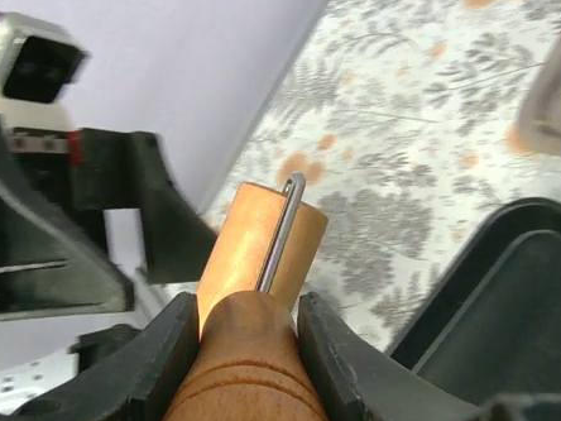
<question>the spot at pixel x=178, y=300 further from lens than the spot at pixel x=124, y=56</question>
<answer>no</answer>
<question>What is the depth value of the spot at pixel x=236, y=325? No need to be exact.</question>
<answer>12 cm</answer>
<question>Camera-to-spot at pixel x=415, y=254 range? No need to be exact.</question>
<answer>47 cm</answer>
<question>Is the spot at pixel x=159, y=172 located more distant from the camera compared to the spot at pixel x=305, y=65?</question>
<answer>no</answer>
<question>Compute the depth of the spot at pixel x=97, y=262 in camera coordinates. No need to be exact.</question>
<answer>24 cm</answer>
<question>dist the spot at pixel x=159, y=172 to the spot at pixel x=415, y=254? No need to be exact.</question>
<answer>23 cm</answer>
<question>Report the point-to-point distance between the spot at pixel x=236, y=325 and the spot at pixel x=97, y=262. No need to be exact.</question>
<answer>14 cm</answer>
